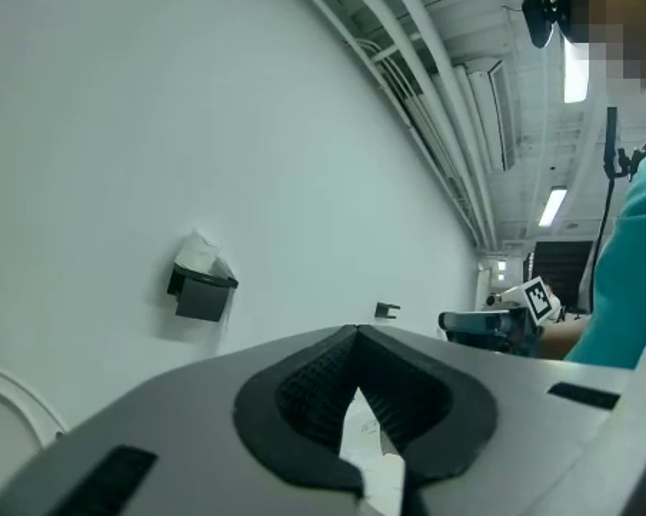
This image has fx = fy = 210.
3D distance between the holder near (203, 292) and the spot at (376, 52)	159.8 cm.
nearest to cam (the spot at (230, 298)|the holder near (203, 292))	The holder near (203, 292).
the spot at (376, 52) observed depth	97.5 cm.
